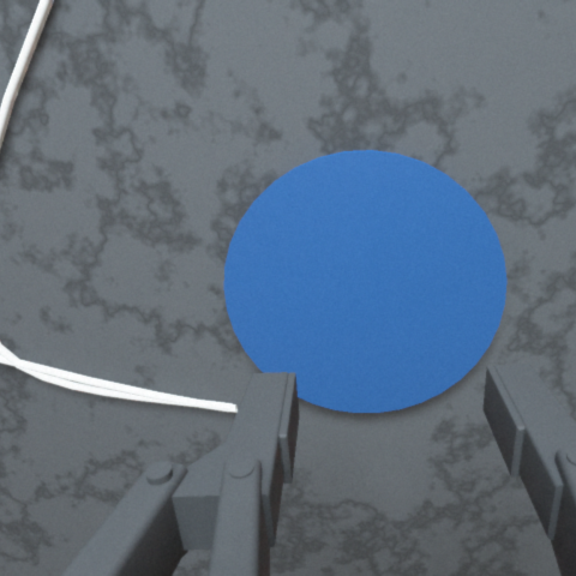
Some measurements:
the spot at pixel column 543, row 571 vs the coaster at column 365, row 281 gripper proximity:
the coaster at column 365, row 281
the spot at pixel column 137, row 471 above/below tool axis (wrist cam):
down 8.6cm
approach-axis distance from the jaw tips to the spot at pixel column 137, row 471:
6.2cm
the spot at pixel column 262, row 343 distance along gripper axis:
5.6cm
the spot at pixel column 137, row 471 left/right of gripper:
left
